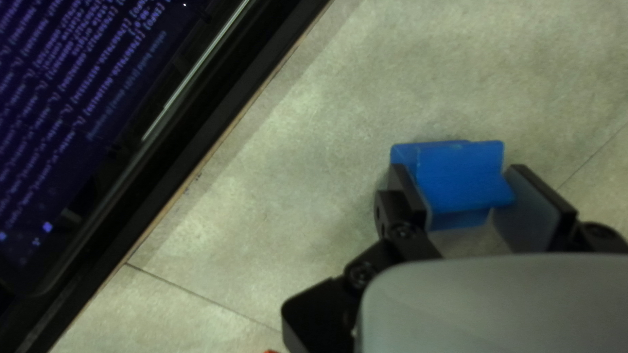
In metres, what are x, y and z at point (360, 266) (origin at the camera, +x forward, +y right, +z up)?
(0.105, 0.014, -0.027)

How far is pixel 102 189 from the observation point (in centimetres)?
12.4

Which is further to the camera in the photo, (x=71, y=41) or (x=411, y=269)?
(x=71, y=41)

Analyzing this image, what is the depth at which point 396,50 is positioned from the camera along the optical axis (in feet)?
0.488

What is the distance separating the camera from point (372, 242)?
7.44 inches

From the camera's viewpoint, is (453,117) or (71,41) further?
(453,117)

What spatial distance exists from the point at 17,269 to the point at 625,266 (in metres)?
0.190

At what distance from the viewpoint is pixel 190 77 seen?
116 millimetres

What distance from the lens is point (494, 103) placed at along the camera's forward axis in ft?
0.561

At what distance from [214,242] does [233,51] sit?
0.295 feet

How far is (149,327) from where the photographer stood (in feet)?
0.581

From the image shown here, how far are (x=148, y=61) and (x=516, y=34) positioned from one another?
0.156 metres

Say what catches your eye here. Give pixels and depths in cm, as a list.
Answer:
- grey table (294, 176): 16.2 cm
- narrow wooden strip (203, 163): 15.0 cm
- dark screen (79, 78): 12.0 cm
- blue block (461, 176): 14.5 cm

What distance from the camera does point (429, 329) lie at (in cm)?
6.7

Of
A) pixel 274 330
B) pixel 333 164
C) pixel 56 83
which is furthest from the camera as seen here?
pixel 274 330

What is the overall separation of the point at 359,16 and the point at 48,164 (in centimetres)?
12.9

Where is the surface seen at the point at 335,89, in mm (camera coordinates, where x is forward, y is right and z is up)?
(149, 9, 38)

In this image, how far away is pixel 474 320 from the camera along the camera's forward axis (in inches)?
2.63
